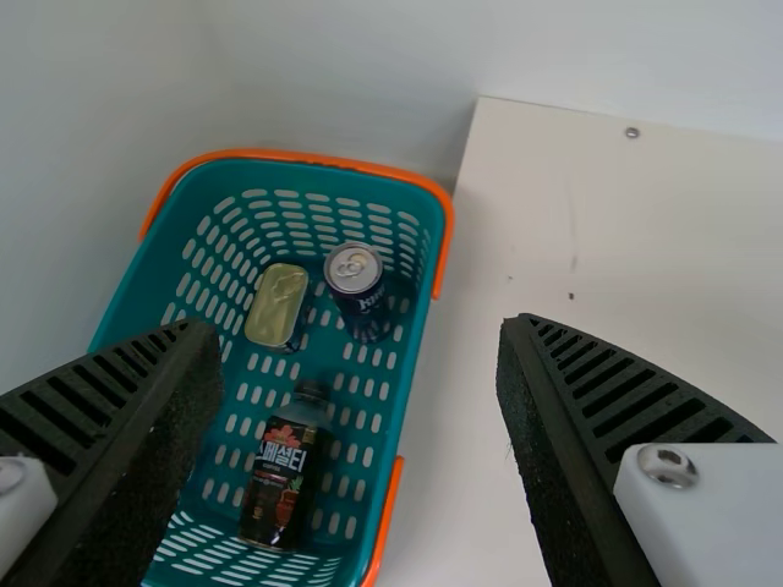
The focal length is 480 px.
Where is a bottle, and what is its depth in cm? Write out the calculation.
Position in the image: (284, 482)
Endpoints: (264, 546), (313, 382)
Size in the image = sqrt((313 - 264)^2 + (546 - 382)^2) = 171 px
Actual size ≈ 15.8 cm
Depth = focal length * actual size / size in the image = 480 * 15.8 / 171 = 44.4 cm
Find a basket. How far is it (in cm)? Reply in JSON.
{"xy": [235, 213], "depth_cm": 52.6}
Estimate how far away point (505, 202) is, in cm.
48.6
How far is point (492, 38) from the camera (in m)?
0.48
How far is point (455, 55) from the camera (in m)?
0.50
